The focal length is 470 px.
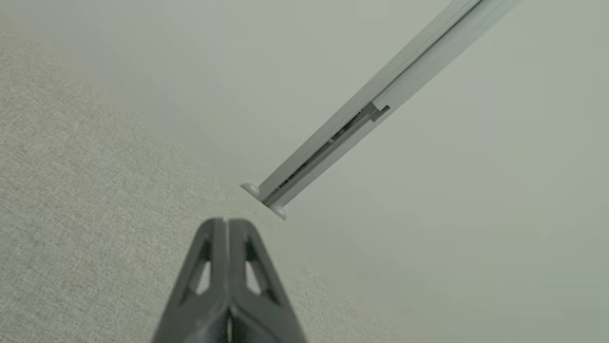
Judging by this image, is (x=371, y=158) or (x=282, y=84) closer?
(x=282, y=84)

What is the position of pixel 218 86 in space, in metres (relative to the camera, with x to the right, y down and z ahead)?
(-0.147, -0.142, 0.779)

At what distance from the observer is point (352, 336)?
0.412m

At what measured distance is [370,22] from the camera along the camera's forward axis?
2.480 ft

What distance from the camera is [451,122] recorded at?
2.773 feet

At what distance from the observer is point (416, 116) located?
0.834m

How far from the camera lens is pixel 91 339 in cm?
20.7

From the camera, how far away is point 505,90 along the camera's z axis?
0.828 m

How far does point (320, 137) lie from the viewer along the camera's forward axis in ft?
2.756

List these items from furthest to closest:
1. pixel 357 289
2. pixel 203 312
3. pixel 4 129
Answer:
pixel 357 289
pixel 4 129
pixel 203 312

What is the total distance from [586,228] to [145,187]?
933mm

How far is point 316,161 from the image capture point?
34.11 inches

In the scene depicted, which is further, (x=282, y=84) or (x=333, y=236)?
(x=333, y=236)

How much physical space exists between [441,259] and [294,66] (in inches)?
19.95

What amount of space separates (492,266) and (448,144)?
1.023ft

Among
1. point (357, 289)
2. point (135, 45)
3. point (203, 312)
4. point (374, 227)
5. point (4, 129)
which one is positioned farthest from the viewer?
point (374, 227)

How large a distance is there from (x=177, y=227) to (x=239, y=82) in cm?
48.8

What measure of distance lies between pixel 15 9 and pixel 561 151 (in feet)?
3.129

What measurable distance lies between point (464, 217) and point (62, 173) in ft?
2.671

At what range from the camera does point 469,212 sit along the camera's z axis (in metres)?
0.938

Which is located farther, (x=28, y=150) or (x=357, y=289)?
(x=357, y=289)

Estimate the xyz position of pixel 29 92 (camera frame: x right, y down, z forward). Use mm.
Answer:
(-200, -59, 317)

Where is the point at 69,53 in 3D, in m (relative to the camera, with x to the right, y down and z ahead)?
(-0.386, -0.196, 0.729)
